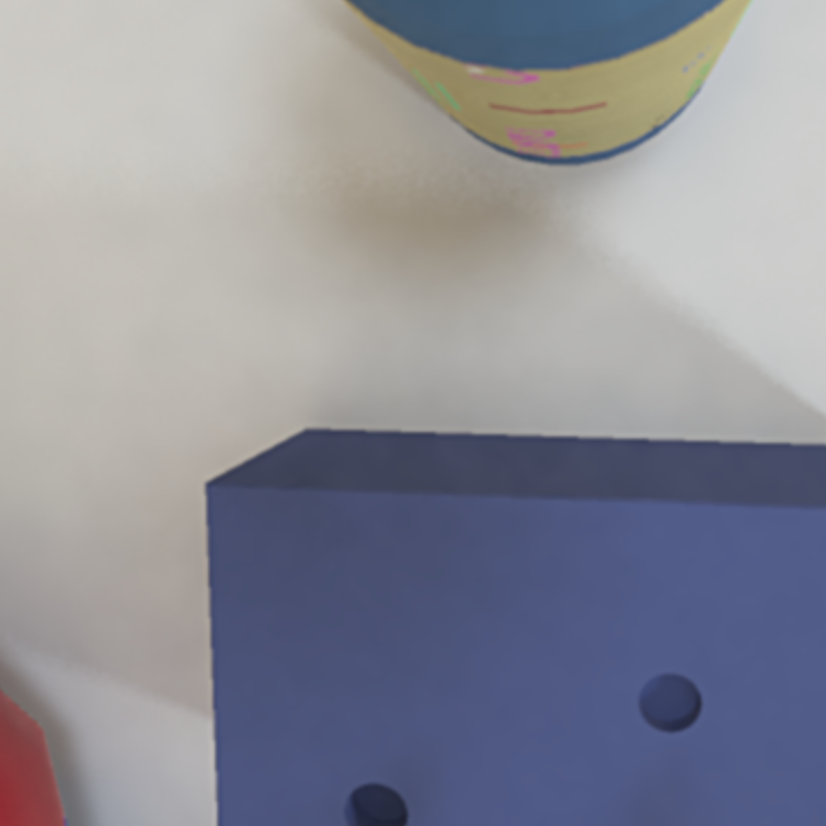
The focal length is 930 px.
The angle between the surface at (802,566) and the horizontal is 0°.
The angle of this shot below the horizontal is 76°.
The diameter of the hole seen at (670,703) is 1 cm.
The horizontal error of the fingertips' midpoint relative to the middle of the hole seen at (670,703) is 1 cm.
